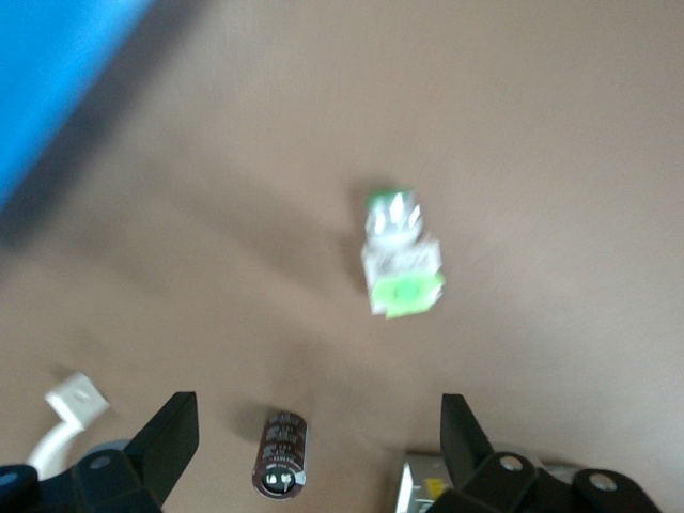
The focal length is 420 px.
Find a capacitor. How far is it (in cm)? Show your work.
Location: (280, 454)
Edges: (258, 454), (305, 455)
Size in the image = sqrt((305 - 258)^2 + (455 - 454)^2) = 47 px
Real size: about 2.7 cm
Distance from the camera = focal length * real size / size in the image = 420 * 2.7 / 47 = 24.1 cm
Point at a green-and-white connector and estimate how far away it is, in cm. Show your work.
Location: (401, 266)
Edges: (389, 191), (411, 313)
Size in the image = sqrt((411 - 389)^2 + (313 - 191)^2) = 124 px
Real size: about 6.3 cm
Distance from the camera = focal length * real size / size in the image = 420 * 6.3 / 124 = 21.3 cm
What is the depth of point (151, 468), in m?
0.116
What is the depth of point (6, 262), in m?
0.234
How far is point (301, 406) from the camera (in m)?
0.264
